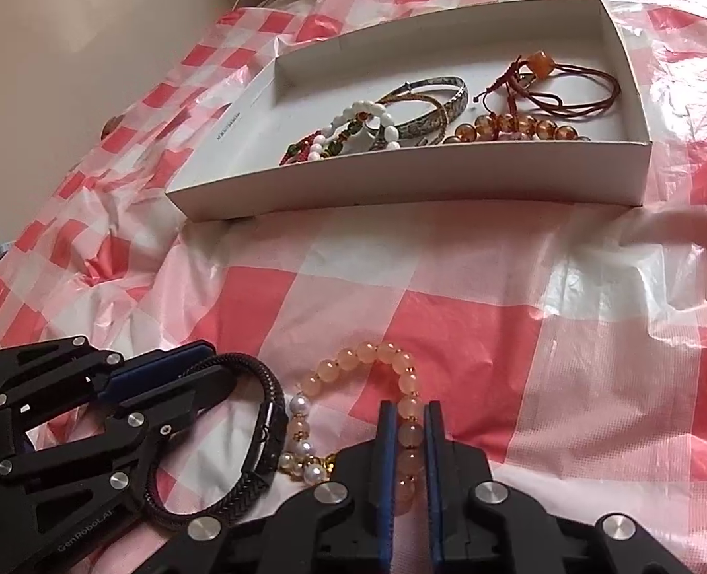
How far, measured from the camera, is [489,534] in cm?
6.7

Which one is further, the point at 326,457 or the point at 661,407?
the point at 326,457

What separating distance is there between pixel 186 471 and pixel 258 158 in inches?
9.21

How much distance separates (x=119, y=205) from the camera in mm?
350

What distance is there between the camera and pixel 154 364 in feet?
0.533

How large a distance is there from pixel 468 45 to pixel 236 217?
21.6 cm

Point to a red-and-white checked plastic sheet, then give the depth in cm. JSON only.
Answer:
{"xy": [639, 335], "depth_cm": 10.4}

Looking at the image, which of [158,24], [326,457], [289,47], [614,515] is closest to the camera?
[614,515]

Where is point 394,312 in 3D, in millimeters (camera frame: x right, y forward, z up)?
(16, 154, -10)

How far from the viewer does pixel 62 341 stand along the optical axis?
0.165 m

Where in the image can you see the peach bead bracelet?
(369, 358)

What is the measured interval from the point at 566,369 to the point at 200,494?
0.134m

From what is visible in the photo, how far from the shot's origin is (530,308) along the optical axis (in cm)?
13.1

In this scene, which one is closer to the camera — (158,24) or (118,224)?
(118,224)

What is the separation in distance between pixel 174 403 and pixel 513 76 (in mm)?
244

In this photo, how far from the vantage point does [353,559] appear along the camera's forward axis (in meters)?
0.064

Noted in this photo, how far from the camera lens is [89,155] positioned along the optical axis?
577mm

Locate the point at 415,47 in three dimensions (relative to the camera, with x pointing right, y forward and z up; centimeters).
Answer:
(4.3, 28.9, 19.7)

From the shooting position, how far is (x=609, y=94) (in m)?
0.181
